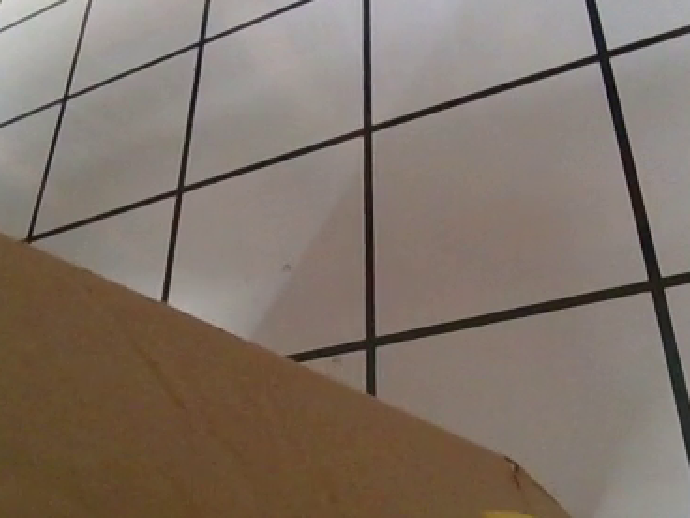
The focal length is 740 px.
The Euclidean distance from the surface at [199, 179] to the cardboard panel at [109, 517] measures 31.3 centimetres.
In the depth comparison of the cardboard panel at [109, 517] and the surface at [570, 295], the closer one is the cardboard panel at [109, 517].
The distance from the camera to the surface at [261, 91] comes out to 36.8 centimetres.
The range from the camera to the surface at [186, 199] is 35.5 centimetres.
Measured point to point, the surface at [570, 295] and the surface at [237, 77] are 21.7 centimetres apart.
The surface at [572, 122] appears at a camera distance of 27.4 centimetres.
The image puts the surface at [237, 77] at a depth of 38.2 centimetres.
